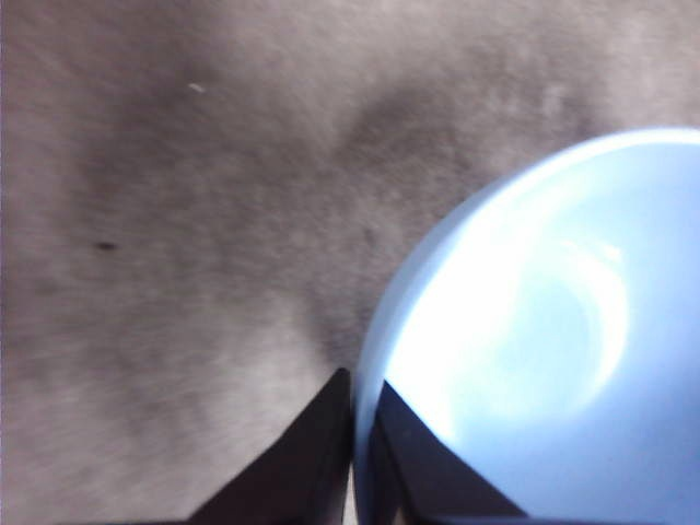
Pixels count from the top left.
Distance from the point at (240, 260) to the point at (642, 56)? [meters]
My estimate is 0.169 meters.

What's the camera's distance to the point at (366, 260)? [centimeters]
Looks like 15.7 centimeters.

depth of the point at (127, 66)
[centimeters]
I'd estimate 12.5 centimeters.

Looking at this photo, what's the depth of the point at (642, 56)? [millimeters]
Around 189 millimeters.

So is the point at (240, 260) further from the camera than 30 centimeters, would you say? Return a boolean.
false

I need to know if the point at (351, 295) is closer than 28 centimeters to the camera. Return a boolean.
true

